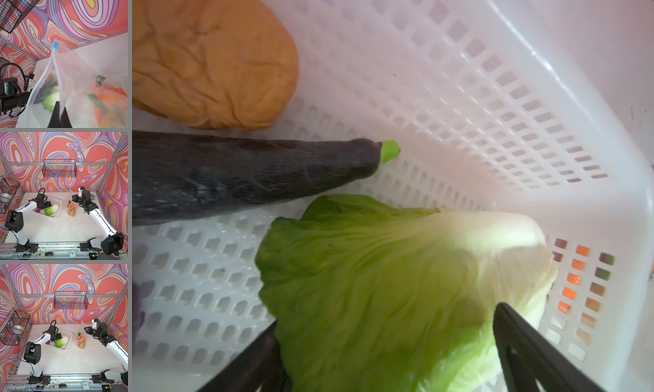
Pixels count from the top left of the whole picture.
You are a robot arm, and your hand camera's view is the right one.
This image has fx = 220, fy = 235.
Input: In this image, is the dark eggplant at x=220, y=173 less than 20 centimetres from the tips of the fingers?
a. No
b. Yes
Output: b. Yes
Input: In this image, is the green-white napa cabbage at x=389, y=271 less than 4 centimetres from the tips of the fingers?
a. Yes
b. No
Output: a. Yes
